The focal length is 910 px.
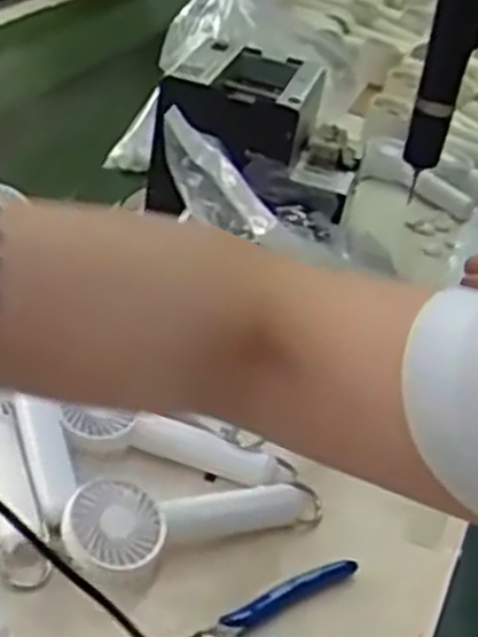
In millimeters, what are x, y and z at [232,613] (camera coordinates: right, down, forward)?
(-4, 164, 515)

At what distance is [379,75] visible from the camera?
1226 mm

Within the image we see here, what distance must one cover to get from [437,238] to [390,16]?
626mm

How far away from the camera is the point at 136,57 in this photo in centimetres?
145.5

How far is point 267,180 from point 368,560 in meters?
0.319

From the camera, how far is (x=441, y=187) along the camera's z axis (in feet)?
3.149

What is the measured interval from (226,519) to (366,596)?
0.092 m

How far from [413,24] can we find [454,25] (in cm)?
72.0

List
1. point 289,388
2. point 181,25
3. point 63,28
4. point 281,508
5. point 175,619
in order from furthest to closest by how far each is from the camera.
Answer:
point 63,28 > point 181,25 > point 281,508 > point 175,619 > point 289,388

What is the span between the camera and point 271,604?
52.0 centimetres

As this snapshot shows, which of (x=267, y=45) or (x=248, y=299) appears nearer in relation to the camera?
(x=248, y=299)

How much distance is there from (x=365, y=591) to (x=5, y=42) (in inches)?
42.49

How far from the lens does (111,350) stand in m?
0.324

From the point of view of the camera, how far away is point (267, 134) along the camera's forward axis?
0.772 metres

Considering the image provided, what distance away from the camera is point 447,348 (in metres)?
0.300

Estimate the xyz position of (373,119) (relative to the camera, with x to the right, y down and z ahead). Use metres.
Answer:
(0.153, -0.228, 1.040)

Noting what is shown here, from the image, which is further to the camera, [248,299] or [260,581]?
[260,581]

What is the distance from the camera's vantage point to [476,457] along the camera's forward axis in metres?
0.299

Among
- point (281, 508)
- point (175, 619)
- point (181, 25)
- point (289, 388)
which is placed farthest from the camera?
point (181, 25)

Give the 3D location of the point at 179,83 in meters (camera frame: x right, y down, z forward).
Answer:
(-0.051, -0.200, 0.767)

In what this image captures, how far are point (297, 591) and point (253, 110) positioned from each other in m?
0.407

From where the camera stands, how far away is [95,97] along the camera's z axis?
1473 mm

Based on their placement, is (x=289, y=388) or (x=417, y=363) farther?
(x=289, y=388)
